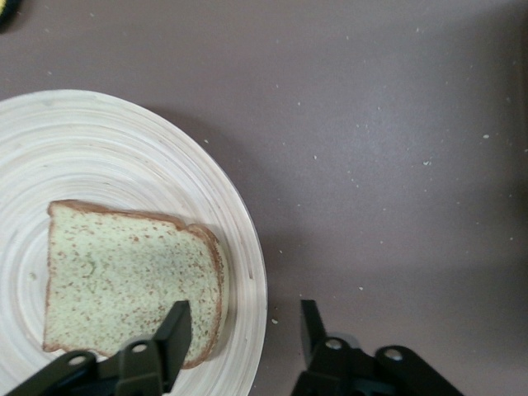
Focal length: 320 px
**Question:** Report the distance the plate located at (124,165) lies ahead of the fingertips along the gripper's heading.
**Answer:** approximately 8.6 centimetres

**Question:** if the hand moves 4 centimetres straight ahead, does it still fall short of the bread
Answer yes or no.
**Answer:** yes

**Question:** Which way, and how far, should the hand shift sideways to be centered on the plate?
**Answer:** left 9.5 centimetres

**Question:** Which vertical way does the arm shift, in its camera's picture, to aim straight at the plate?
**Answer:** up

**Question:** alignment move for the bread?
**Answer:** left 8.9 centimetres / up 0.1 centimetres

